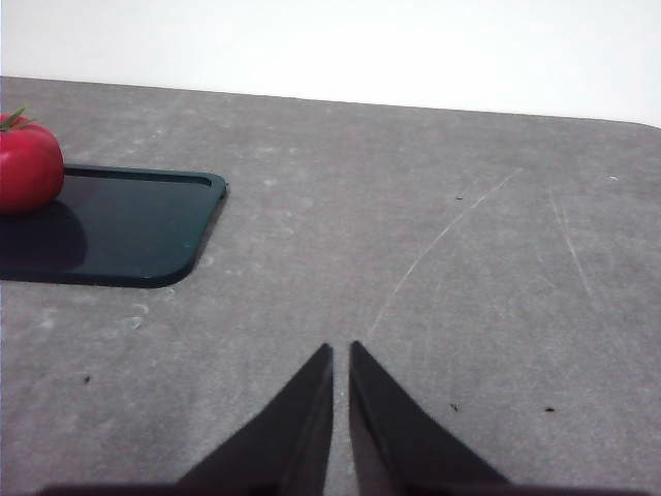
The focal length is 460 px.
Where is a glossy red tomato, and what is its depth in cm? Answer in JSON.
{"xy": [31, 154], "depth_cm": 34.0}
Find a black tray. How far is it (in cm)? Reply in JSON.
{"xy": [120, 226], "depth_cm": 36.3}
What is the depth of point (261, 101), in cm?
66.2
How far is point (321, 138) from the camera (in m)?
0.562
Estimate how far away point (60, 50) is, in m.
0.654
